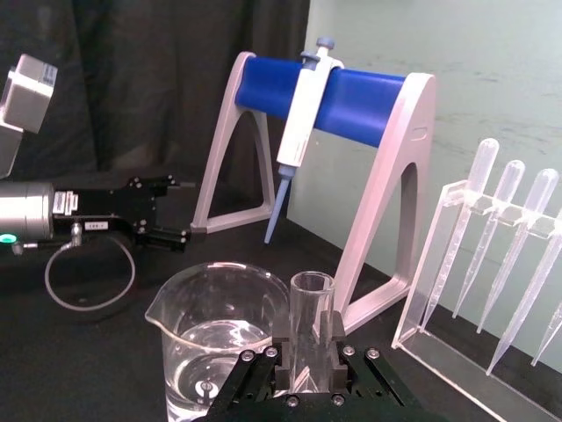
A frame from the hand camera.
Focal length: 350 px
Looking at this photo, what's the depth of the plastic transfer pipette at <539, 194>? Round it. 0.26 m
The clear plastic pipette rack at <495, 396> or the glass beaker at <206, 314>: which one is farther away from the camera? the clear plastic pipette rack
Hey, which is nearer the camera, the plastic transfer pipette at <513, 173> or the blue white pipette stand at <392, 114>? the plastic transfer pipette
